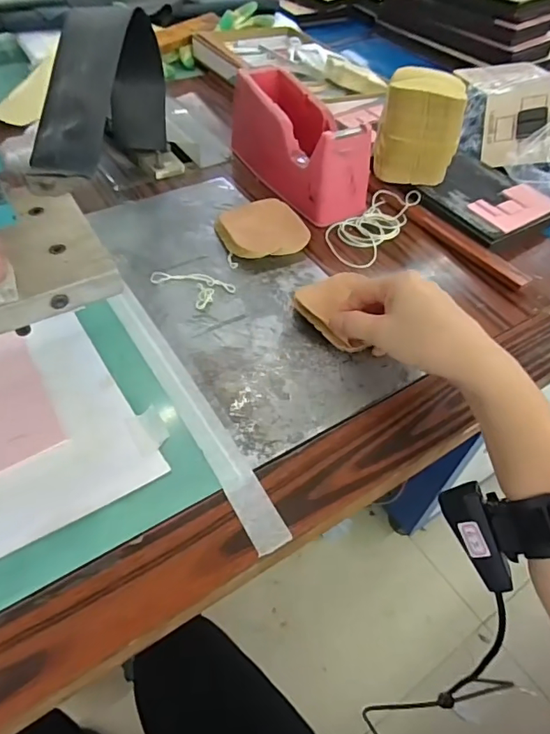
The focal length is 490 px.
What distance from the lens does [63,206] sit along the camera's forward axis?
35.3 cm

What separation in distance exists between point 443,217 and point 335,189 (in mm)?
122

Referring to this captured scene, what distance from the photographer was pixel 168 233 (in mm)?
523

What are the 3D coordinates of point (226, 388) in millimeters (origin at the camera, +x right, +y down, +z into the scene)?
(-39, 17, 391)

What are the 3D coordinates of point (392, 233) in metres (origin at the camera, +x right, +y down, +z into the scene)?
(0.126, -0.143, 0.528)

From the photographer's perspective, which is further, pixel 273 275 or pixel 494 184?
pixel 494 184

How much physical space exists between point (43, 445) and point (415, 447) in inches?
10.59

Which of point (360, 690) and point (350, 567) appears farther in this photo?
point (350, 567)

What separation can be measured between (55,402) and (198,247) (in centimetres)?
22.1

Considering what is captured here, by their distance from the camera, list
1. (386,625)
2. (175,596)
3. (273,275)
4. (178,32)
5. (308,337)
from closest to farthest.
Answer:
(175,596) → (308,337) → (273,275) → (178,32) → (386,625)

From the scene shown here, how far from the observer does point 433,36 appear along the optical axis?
0.86 meters

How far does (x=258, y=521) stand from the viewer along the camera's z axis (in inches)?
12.77

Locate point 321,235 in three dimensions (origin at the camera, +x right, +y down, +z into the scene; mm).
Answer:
(50, -140, 524)

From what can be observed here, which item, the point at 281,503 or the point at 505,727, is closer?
the point at 281,503

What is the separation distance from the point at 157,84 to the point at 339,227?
26.1 centimetres

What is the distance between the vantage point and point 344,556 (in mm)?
1063

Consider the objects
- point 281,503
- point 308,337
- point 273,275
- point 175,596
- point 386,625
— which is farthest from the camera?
point 386,625

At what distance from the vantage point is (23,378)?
0.38 m

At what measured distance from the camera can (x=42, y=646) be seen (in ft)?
0.90

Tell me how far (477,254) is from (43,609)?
1.565 feet

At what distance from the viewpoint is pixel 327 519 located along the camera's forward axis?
334mm

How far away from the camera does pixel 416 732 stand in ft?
2.80

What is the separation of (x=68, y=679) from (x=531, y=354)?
0.42 meters
